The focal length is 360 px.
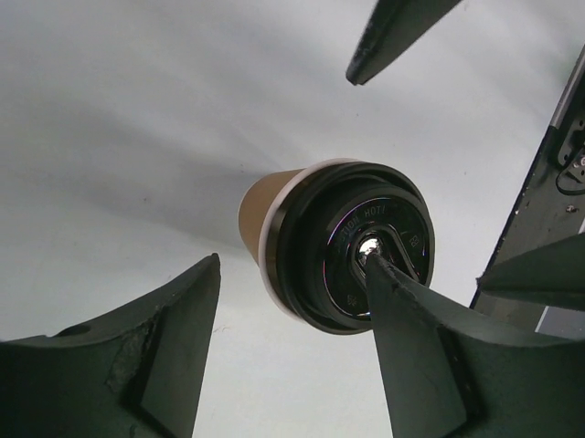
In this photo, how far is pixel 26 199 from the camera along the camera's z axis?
20.2 centimetres

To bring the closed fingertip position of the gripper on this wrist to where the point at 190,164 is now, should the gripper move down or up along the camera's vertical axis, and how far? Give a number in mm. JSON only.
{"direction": "up", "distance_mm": 56}

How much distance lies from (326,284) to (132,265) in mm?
138

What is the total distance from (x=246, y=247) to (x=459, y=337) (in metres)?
0.206

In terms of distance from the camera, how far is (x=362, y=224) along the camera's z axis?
16.6cm

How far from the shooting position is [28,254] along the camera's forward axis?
207mm

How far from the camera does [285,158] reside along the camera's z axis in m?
0.262

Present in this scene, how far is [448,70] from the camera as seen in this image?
1.008ft

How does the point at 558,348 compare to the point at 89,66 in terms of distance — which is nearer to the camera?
the point at 558,348

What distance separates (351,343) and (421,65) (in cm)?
24.7

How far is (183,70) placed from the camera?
22.3cm

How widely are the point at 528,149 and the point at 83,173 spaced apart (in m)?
0.402

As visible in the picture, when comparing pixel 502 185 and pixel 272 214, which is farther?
pixel 502 185

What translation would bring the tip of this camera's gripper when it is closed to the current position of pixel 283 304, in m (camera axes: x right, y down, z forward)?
(-0.004, 0.024, 0.030)

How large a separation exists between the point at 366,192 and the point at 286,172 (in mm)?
84

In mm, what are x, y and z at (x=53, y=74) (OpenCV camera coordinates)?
(-135, -82, 197)

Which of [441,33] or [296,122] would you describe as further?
[441,33]

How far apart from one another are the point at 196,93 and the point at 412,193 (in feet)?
0.487

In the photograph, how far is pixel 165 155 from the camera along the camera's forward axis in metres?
0.228

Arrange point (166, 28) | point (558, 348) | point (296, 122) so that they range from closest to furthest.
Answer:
point (558, 348)
point (166, 28)
point (296, 122)

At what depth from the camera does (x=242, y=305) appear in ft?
0.882

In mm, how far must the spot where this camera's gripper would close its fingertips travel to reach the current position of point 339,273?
29

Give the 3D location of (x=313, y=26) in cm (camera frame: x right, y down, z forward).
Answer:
(1.2, -14.0, 25.2)

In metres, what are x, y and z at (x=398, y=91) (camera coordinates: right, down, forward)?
(0.084, -0.107, 0.290)

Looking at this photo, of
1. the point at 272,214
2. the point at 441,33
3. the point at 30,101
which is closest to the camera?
the point at 272,214

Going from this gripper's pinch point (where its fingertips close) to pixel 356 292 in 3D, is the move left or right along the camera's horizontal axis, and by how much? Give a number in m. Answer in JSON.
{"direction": "right", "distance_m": 0.031}

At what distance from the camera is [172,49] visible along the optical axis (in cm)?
21.9
